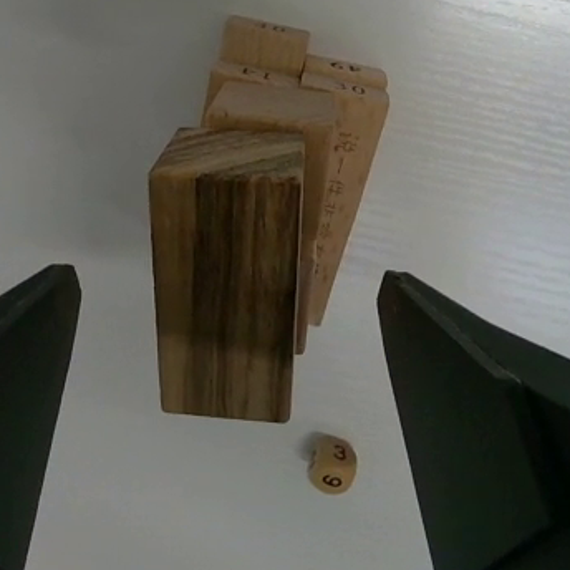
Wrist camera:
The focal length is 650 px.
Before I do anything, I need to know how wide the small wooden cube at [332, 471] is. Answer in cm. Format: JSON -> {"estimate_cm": 1.7}
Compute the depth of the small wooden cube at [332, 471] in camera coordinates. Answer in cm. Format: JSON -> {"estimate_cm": 24.6}
